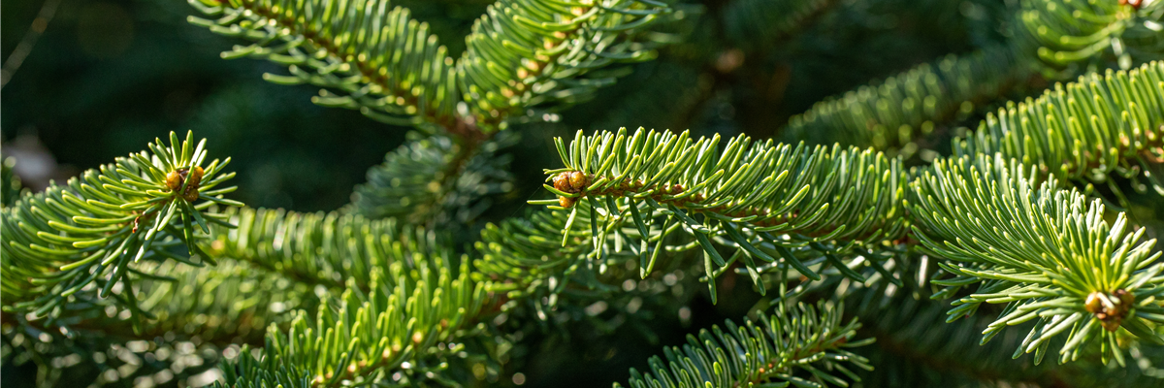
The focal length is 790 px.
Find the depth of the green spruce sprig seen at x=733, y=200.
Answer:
About 9.1 inches.
